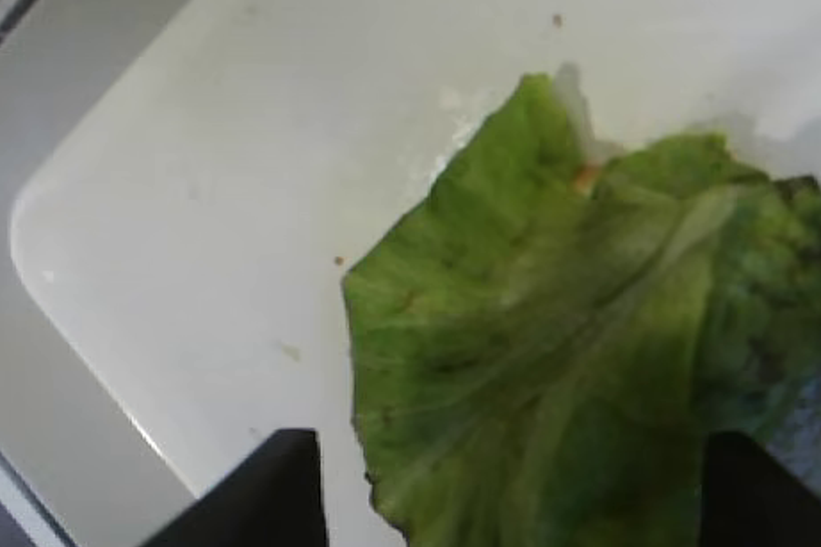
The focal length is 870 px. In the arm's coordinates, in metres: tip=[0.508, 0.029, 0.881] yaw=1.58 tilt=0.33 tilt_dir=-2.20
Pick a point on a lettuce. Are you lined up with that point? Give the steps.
Lettuce: pixel (558, 334)
Where the gripper would land: (525, 478)
Gap right in the image ≈ 0.001 m
Gap up in the image ≈ 0.018 m
Image right, in the arm's axes = (cos(yaw), sin(yaw)) = (cos(1.58), sin(1.58)) = (-0.009, 1.000)
Image up, in the arm's axes = (-sin(yaw), cos(yaw)) = (-1.000, -0.009)
Move = gap right × image right + gap up × image up = 0.001 × (-0.009, 1.000) + 0.018 × (-1.000, -0.009) = (-0.018, 0.001) m
Target = tip + move = (0.508, 0.029) + (-0.018, 0.001) = (0.490, 0.030) m
Distance to move = √((-0.018)² + 0.001²) = 0.018 m
Lined up (within 0.02 m)? 0.018 < 0.02, so yes
